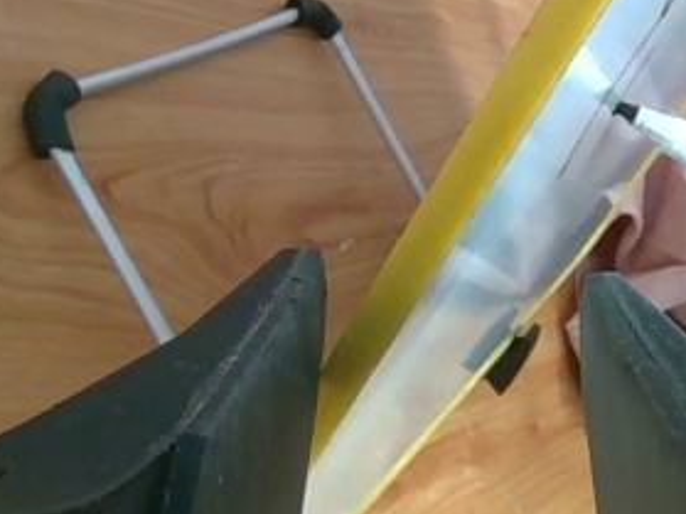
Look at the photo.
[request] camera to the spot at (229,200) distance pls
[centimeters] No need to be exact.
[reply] It's 34 centimeters away.
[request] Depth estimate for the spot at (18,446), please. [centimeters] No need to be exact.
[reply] Looks like 8 centimeters.
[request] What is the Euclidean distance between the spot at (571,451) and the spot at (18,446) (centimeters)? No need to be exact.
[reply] Roughly 44 centimeters in a straight line.
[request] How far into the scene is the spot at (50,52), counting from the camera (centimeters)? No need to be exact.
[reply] Depth: 30 centimeters.
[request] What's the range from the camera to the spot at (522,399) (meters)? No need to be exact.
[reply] About 0.47 meters from the camera.
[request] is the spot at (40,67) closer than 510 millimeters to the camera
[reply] yes
